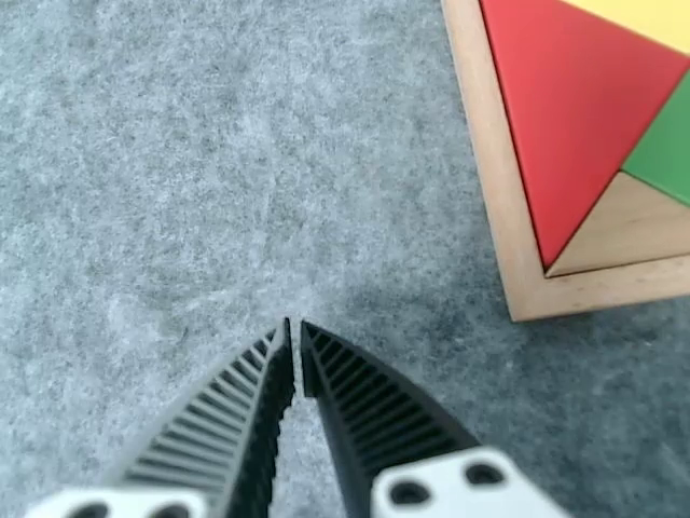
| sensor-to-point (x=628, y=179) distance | 124 millimeters |
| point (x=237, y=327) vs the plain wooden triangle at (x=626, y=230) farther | Point (x=237, y=327) |
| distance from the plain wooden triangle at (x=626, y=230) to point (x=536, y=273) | 24 millimeters |
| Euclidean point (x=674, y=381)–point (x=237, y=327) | 120 millimeters |
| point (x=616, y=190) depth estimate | 124 millimeters |
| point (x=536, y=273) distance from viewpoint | 127 millimeters |
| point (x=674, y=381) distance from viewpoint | 121 millimeters |
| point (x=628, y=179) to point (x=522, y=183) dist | 25 millimeters |
